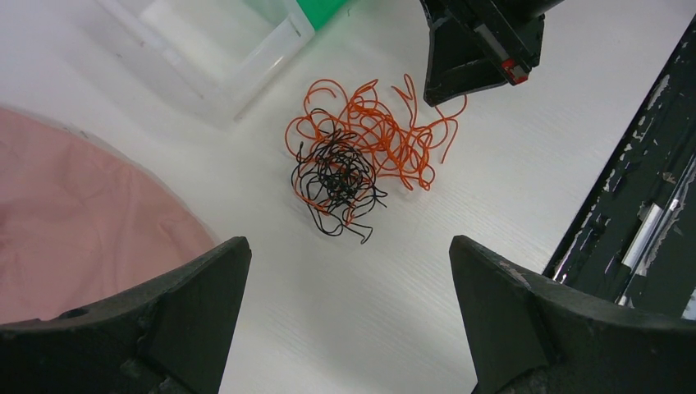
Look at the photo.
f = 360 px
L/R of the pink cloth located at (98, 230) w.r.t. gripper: left
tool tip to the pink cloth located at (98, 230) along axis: 103 millimeters
